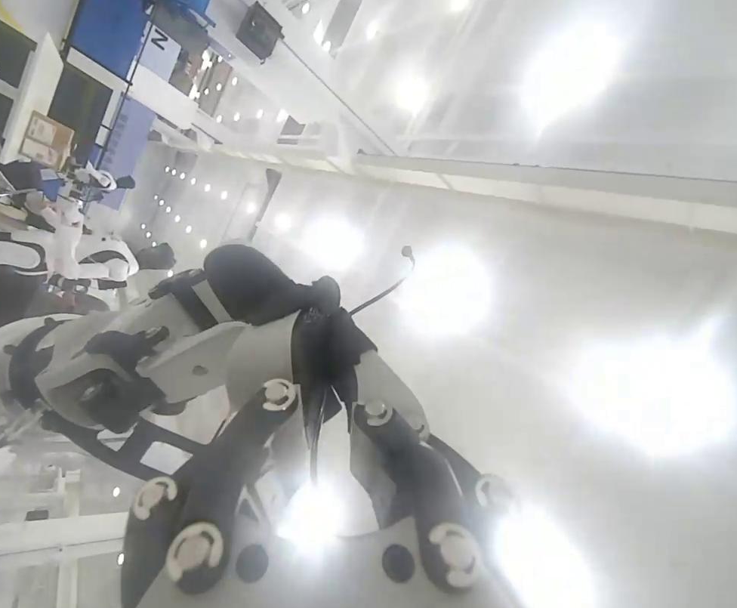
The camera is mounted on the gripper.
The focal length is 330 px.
<question>Tell me the distance between the camera and point column 473, row 51. Answer in feet.</question>
<answer>15.0 ft</answer>
<question>Measure how far point column 473, row 51 and point column 493, row 126 are from each other. Answer in feet.</question>
<answer>3.8 ft</answer>
<question>Is point column 670, row 106 less than 8 ft from the camera? Answer yes or no.</question>
<answer>No</answer>
<question>How far back from the lens is point column 493, row 126 in feet?</question>
<answer>13.9 ft</answer>
<question>From this vantage point, how far off is point column 728, row 85 in feet?</question>
<answer>9.7 ft</answer>
<question>Can you measure point column 528, row 399 to point column 670, row 106 in feet?</question>
<answer>9.0 ft</answer>
<question>What's the distance to point column 587, row 220 from the camera position in feet?</question>
<answer>11.5 ft</answer>
<question>Quick one: depth of point column 528, row 399 in feet?</question>
<answer>11.3 ft</answer>
